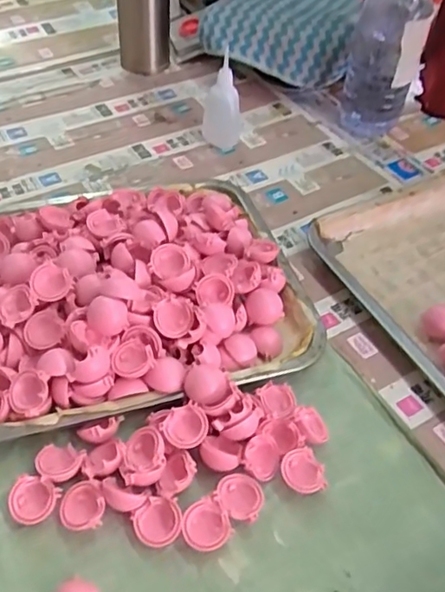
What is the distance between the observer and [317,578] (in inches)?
13.29

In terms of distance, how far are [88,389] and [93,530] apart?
0.09 meters

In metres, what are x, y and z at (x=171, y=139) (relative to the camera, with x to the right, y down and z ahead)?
(-0.058, -0.176, 0.659)

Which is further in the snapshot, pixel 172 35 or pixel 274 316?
pixel 172 35

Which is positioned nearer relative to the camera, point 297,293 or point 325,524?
point 325,524

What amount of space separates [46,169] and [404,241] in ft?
1.22

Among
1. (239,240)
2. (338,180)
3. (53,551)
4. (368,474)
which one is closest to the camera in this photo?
(53,551)

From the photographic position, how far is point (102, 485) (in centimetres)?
34.9

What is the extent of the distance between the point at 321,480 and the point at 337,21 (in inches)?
20.94

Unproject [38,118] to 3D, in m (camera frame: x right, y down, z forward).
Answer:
(-0.214, -0.205, 0.671)

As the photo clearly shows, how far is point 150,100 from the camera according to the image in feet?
2.35

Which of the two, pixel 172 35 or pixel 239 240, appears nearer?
pixel 239 240

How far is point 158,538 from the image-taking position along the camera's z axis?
0.34 metres

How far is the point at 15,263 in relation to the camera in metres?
0.44

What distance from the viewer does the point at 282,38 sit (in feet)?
2.22

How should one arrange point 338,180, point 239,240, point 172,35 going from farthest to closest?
point 172,35, point 338,180, point 239,240

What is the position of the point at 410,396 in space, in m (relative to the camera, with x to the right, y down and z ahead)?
(0.143, 0.077, 0.437)

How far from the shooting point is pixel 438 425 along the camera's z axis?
42.1 cm

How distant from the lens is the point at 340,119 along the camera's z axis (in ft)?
2.32

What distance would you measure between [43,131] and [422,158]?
0.42m

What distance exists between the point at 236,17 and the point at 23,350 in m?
0.49

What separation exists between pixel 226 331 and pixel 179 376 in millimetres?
54

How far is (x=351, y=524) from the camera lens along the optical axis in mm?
364
